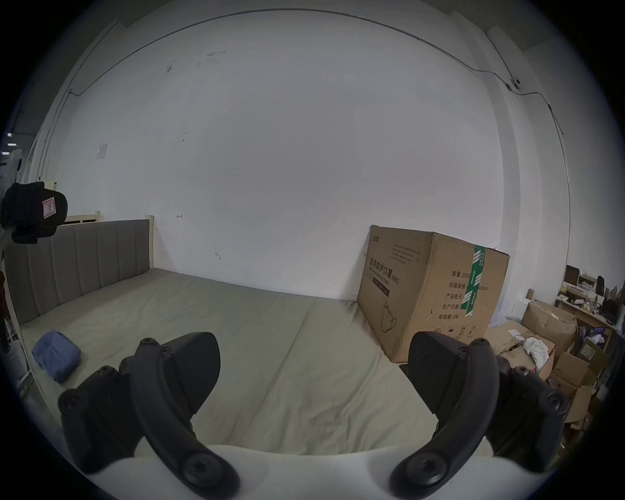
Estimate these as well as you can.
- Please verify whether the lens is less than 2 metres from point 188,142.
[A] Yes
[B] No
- A
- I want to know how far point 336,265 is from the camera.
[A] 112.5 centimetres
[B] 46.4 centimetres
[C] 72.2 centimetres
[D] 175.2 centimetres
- A
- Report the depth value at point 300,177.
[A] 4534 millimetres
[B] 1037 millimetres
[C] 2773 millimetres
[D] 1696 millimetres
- B
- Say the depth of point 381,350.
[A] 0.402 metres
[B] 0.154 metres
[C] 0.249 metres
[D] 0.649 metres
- D
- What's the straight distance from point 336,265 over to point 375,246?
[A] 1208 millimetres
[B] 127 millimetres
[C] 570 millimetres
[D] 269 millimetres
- D
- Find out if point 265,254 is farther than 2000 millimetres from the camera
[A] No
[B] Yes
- A
